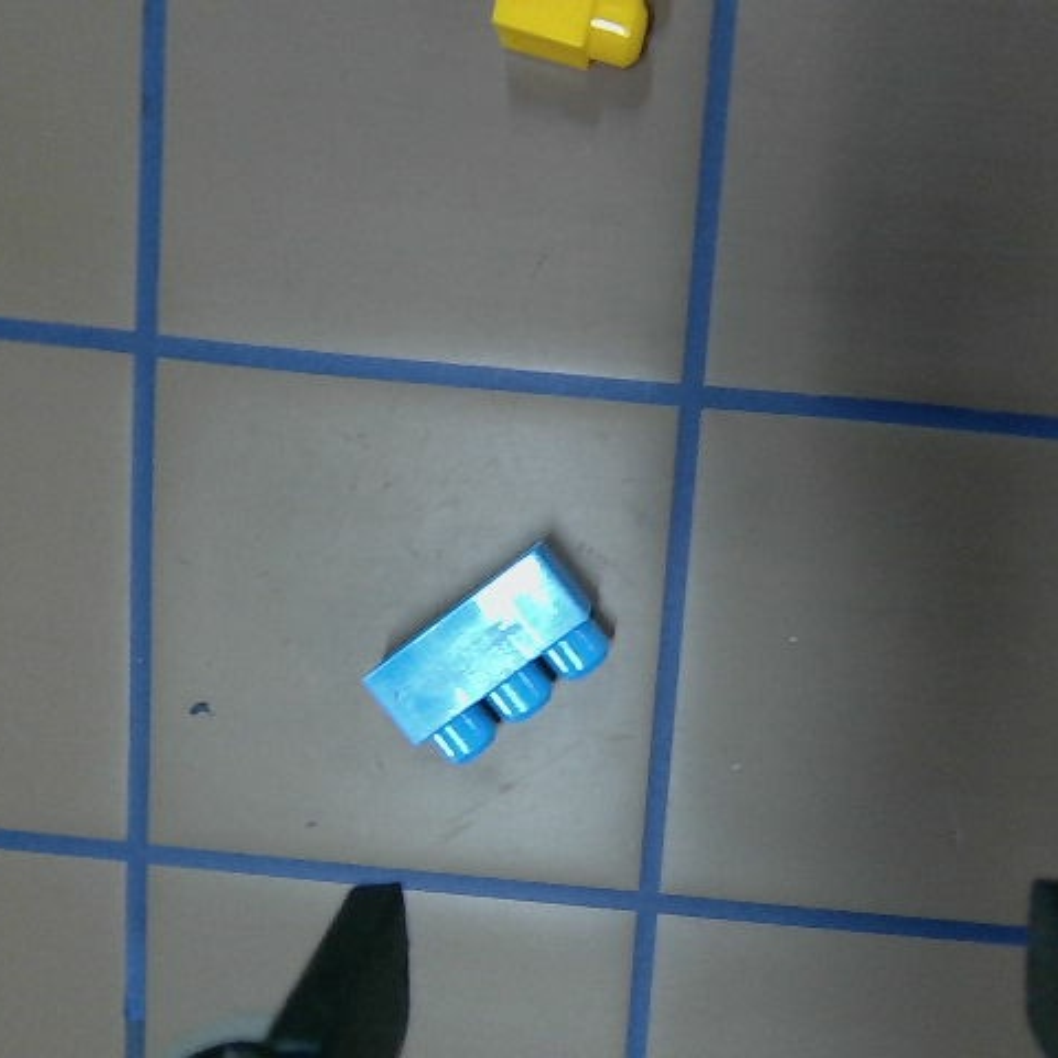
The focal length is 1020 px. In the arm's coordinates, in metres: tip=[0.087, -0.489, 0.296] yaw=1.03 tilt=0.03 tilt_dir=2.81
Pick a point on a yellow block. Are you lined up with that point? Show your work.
Yellow block: at (578, 34)
Where the gripper would land: (682, 603)
Error right in the picture ≈ -0.037 m
Error up in the picture ≈ 0.232 m
Picture right, in the arm's axes = (cos(yaw), sin(yaw)) = (cos(1.03), sin(1.03)) = (0.515, 0.857)
Picture up, in the arm's axes = (-sin(yaw), cos(yaw)) = (-0.857, 0.515)
Move = error right × picture right + error up × picture up = -0.037 × (0.515, 0.857) + 0.232 × (-0.857, 0.515) = (-0.218, 0.088) m
Target = tip + move = (0.087, -0.489) + (-0.218, 0.088) = (-0.131, -0.401) m
Length of the move = √((-0.218)² + 0.088²) = 0.235 m
Lined up (within 0.02 m)? 0.235 ≥ 0.02, so no
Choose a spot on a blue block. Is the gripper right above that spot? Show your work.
Blue block: at (486, 662)
Where the gripper would land: (682, 603)
Error right in the picture ≈ -0.084 m
Error up in the picture ≈ -0.019 m
Picture right, in the arm's axes = (cos(yaw), sin(yaw)) = (cos(1.03), sin(1.03)) = (0.515, 0.857)
Picture up, in the arm's axes = (-sin(yaw), cos(yaw)) = (-0.857, 0.515)
Move = error right × picture right + error up × picture up = -0.084 × (0.515, 0.857) + (-0.019) × (-0.857, 0.515) = (-0.027, -0.082) m
Target = tip + move = (0.087, -0.489) + (-0.027, -0.082) = (0.060, -0.571) m
Length of the move = √((-0.027)² + (-0.082)²) = 0.086 m
Lined up (within 0.02 m)? 0.086 ≥ 0.02, so no
